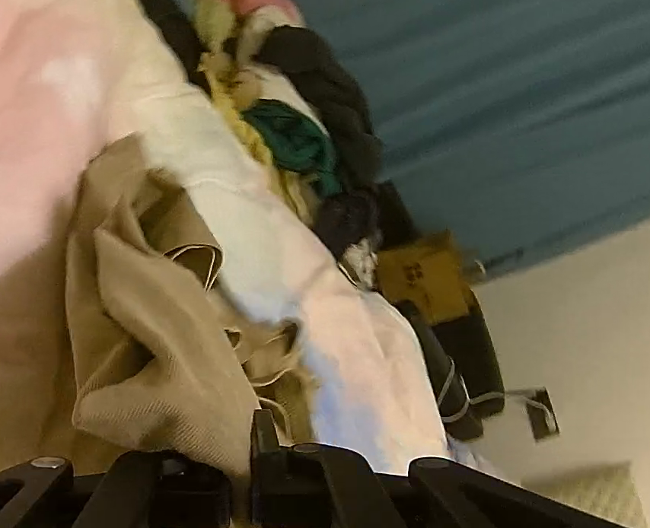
How far from the camera would you say pixel <329, 383> is, in meters? A rough figure will do.
It's about 0.69 m away.
Ranking pixel <346, 122> and pixel <80, 13> by distance from the camera, which comes out farther?
Pixel <346, 122> lies farther out.
Could you work out the distance between pixel <329, 383> and pixel <346, 122>, in meters? A rough figure will do.
The distance is about 0.80 m.
Is pixel <93, 102> further back in the scene than pixel <425, 420>? Reply YES or NO.
NO
Is distance camera to pixel <462, 294> smaller than 0.97 m? Reply YES or NO.
NO
How much distance separates the camera from pixel <589, 386>, in meters? A rough figure will do.
The camera is 1.77 m from pixel <589, 386>.
How far would I have to move to get from pixel <589, 386> to pixel <93, 102> in a straight line, in meters? A rough figure will do.
Just about 1.83 m.
